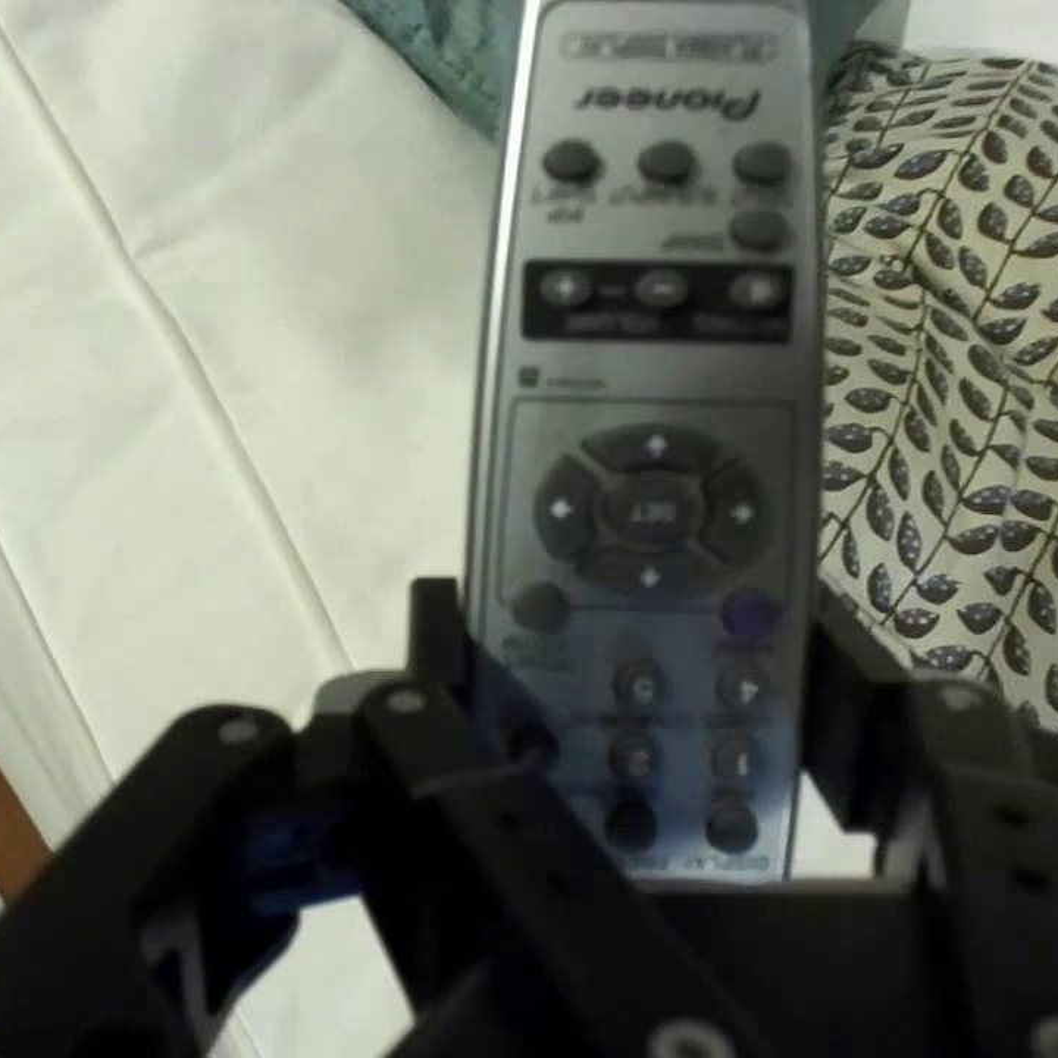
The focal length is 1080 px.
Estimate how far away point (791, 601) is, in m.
0.139
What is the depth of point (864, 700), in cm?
13.2
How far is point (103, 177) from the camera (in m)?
0.432
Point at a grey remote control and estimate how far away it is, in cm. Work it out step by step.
Position in the image: (650, 387)
Edges: (477, 424), (820, 446)
Span in the image = √((820 - 477)² + (446 - 424)²) = 344 px
Actual span ≈ 4.4 cm
Depth = focal length × actual span / span in the image = 1080 × 4.4 / 344 = 13.8 cm
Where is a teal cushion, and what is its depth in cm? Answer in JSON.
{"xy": [460, 75], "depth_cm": 47.0}
